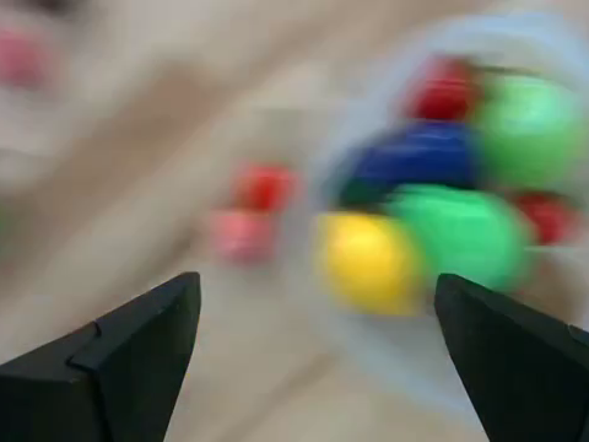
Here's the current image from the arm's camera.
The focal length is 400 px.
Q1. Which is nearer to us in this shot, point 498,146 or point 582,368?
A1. Point 582,368

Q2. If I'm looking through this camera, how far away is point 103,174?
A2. 204 mm

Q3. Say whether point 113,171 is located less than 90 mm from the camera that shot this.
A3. No

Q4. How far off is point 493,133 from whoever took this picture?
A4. 190 mm

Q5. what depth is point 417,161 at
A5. 192 mm

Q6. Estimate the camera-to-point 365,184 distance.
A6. 199 mm

